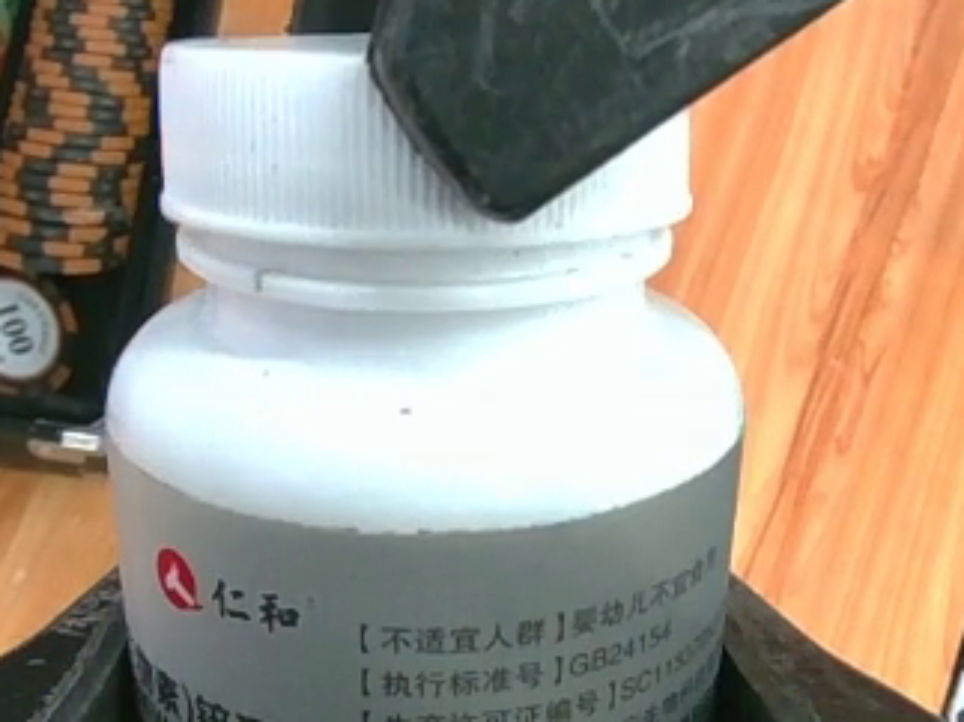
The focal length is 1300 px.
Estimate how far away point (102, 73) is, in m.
0.358
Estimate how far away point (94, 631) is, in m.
0.110
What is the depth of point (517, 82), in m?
0.073
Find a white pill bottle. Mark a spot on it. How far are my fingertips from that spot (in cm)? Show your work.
Where the fingertips would meet: at (434, 567), depth ≈ 14.9 cm
White pill bottle: at (428, 416), depth ≈ 8.2 cm
Ahead = object depth - fingertip depth = 8.2 - 14.9 = -6.7 cm
Right of the fingertips ≈ 0.0 cm
Down from the fingertips ≈ -1.7 cm
Straight-line distance = √(ahead² + right² + down²) = √((-6.7)² + 0.0² + (-1.7)²) = 6.9 cm
